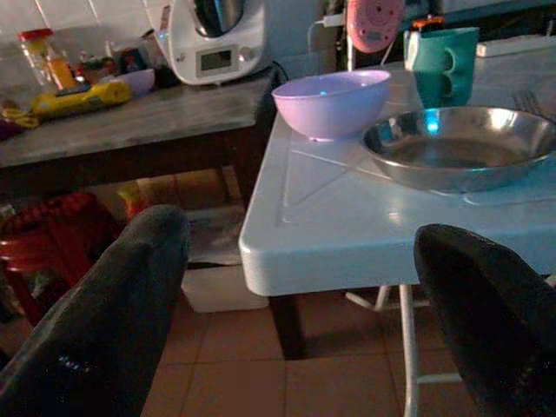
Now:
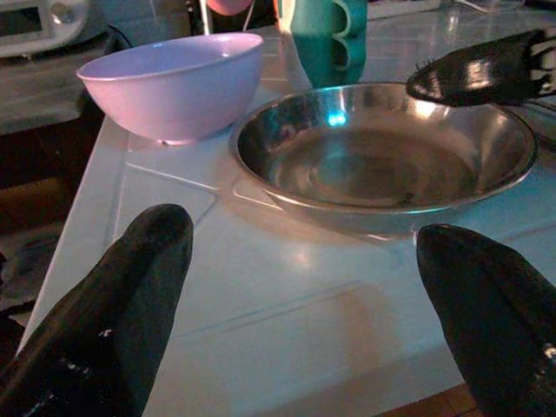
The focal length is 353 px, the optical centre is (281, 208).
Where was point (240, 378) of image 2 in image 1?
[350, 235]
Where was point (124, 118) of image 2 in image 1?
[294, 122]
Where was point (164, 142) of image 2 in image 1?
[315, 139]
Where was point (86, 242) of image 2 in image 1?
[271, 183]
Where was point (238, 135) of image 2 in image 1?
[364, 133]
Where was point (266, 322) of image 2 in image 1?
[366, 219]
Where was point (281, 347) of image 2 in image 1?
[372, 228]
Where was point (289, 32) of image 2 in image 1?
[411, 70]
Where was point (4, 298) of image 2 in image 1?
hidden
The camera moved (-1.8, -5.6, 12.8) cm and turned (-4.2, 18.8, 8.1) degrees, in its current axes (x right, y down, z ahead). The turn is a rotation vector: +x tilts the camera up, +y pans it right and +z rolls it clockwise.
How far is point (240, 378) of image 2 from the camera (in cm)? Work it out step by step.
In image 1: (350, 235)
Lens distortion: small
Corrected for the turn = (350, 235) rotated by (4.2, -18.8, -8.1) degrees = (235, 207)
Disparity in y = 207 − 378 = -171 px
Pixels from centre = 207 − 208 = -1 px
Depth = (focal length × move down − pixels from centre × move ahead) ÷ disparity = (353 × (-5.6) − (-1) × 12.8) ÷ (-171) = (-1976.8 − (-12.8)) ÷ (-171) = -1964 ÷ (-171) = 11.5 cm
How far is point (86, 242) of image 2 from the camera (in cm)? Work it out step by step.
In image 1: (271, 183)
Lens distortion: small
Corrected for the turn = (271, 183) rotated by (4.2, -18.8, -8.1) degrees = (144, 164)
Disparity in y = 164 − 242 = -78 px
Pixels from centre = 164 − 208 = -44 px
Depth = (focal length × move down − pixels from centre × move ahead) ÷ disparity = (353 × (-5.6) − (-44) × 12.8) ÷ (-78) = (-1976.8 − (-563.2)) ÷ (-78) = -1413.6 ÷ (-78) = 18.1 cm
